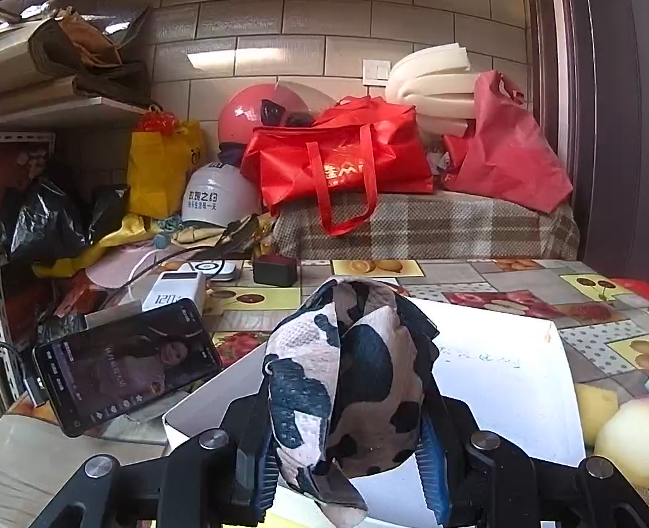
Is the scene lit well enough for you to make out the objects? Yes, the scene is lit well enough for the main objects to be clearly visible.
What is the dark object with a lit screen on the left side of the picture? It is a smartphone.
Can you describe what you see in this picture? My gripper is holding a black-and-white patterned cloth over a white box on a fruit-print tablecloth, with a phone to the left and bags and helmets at the back against a tiled wall.
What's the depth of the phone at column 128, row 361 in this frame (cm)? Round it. 28 cm
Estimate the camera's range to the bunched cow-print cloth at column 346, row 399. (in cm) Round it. 8 cm
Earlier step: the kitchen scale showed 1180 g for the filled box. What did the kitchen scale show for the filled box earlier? It showed 1180 g.
